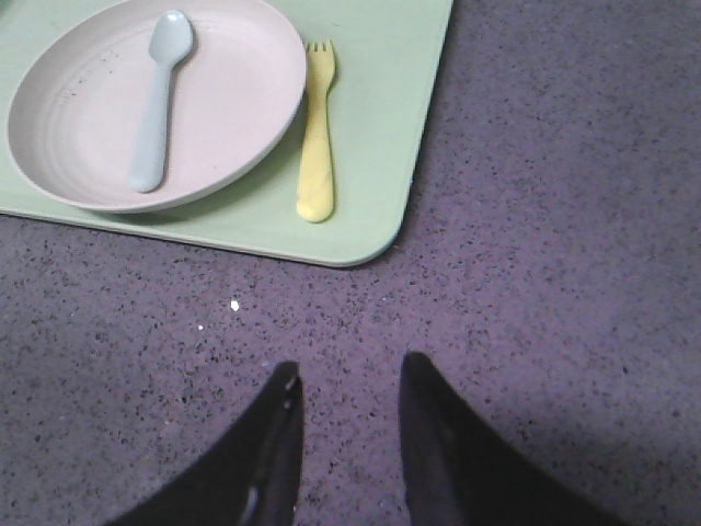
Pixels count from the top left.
> I want to know how far the point at 423,252 is from the camera.
A) 30.2 centimeters
B) 17.8 centimeters
A)
> I want to know how far the point at 352,388 is from the camera.
A) 26.8 centimeters
B) 14.7 centimeters
C) 48.8 centimeters
A)
> I want to know how far the point at 523,392 is from the camera.
A) 8.9 centimeters
B) 25.8 centimeters
C) 15.2 centimeters
D) 43.9 centimeters
B)
> I want to know how far the point at 364,118 is from the camera.
A) 35.5 centimeters
B) 11.4 centimeters
C) 20.2 centimeters
A)
> I want to know how far the point at 251,498 is from the camera.
A) 6.6 centimeters
B) 3.9 centimeters
A)
